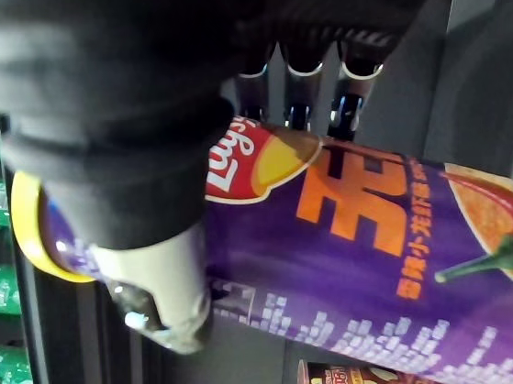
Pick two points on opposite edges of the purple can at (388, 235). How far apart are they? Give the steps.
Physical span ~ 7.8 cm
Endpoints: (360, 359), (406, 157)
Span in the image = sqrt((406 - 360)**2 + (359 - 157)**2) = 207 px
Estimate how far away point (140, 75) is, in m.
0.043
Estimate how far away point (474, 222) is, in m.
0.096
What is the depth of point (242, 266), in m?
0.093
